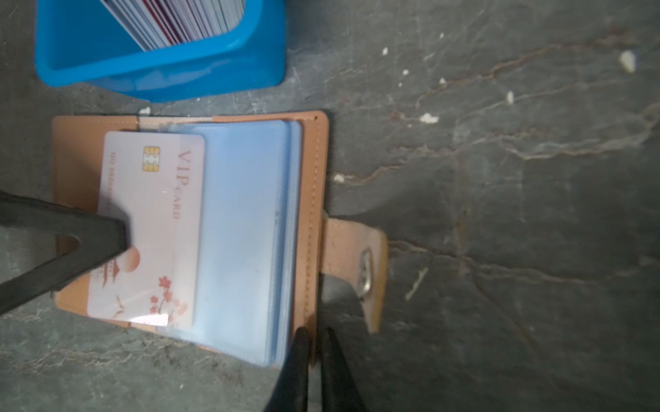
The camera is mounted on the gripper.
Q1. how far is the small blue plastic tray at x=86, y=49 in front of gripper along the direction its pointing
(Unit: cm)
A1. 5.0 cm.

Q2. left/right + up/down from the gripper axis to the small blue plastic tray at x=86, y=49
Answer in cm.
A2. Left by 9.8 cm / up by 10.0 cm.

